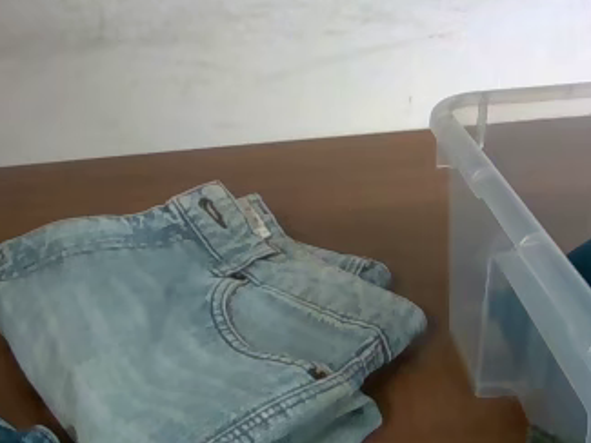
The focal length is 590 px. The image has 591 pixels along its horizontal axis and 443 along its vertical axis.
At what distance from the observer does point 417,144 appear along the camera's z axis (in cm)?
59.9

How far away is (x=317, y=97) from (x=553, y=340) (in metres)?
0.458

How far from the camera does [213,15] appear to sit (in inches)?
21.99

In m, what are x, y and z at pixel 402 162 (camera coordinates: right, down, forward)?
(0.098, -0.054, 0.565)

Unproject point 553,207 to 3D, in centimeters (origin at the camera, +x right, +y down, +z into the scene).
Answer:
(14.5, -0.7, 35.0)

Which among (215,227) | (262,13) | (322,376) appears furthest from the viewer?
(262,13)

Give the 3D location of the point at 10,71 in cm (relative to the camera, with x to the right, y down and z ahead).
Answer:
(-28.4, -15.0, 56.9)

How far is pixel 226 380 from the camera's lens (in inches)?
11.20

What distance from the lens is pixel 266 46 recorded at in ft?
1.887

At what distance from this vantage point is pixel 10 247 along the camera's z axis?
0.360 m

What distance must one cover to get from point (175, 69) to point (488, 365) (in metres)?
0.412

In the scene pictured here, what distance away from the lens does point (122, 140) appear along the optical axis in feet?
2.009

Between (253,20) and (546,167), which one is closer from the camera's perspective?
(546,167)

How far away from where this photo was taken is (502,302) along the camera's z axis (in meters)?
0.276

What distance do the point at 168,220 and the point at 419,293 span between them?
0.176 m

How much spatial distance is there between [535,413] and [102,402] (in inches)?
8.21

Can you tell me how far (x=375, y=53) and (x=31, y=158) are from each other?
373 millimetres

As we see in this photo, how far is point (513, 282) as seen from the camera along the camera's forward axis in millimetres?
204

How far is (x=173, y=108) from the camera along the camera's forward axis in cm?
59.9

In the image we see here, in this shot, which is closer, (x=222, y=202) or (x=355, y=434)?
(x=355, y=434)

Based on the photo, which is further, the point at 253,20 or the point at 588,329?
the point at 253,20

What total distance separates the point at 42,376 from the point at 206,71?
36.8 centimetres

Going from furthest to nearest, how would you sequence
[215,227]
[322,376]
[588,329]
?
[215,227], [322,376], [588,329]
